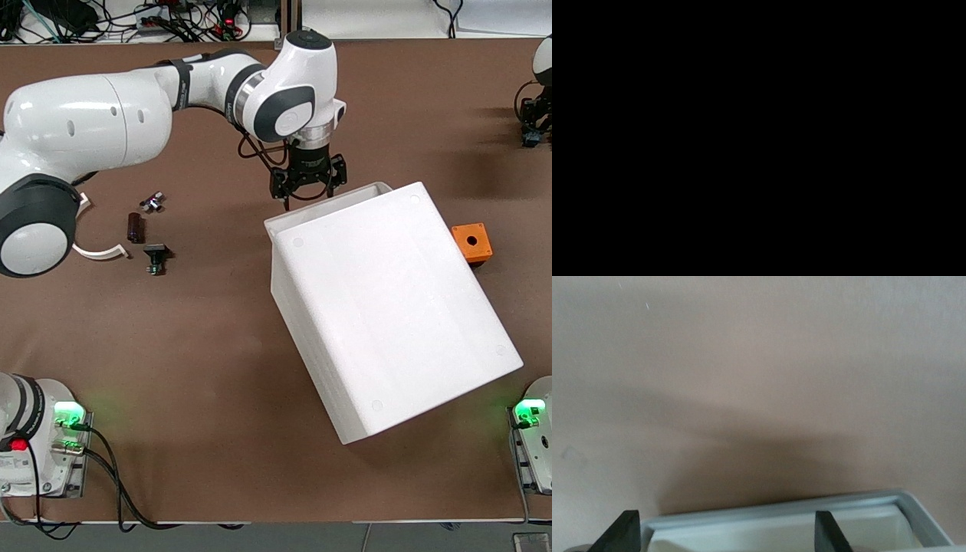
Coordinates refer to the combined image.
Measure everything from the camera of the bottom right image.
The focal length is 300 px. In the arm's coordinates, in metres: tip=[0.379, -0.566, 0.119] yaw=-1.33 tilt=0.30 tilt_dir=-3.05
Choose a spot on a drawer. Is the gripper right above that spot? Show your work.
Drawer: pixel (782, 536)
Spot straight below the gripper: (740, 430)
Offset right in the image ~ 0.041 m
Offset up in the image ~ -0.107 m
Image right, in the arm's axes = (cos(yaw), sin(yaw)) = (cos(-1.33), sin(-1.33)) = (0.238, -0.971)
Image up, in the arm's axes = (-sin(yaw), cos(yaw)) = (0.971, 0.238)
Move = offset right * image right + offset up * image up = 0.041 * (0.238, -0.971) + (-0.107) * (0.971, 0.238) = (-0.094, -0.065) m
New position = tip + move = (0.379, -0.566) + (-0.094, -0.065) = (0.285, -0.631) m
Length of the move = sqrt((-0.094)**2 + (-0.065)**2) = 0.114 m
Lined up (within 0.02 m)? 0.114 >= 0.02, so no
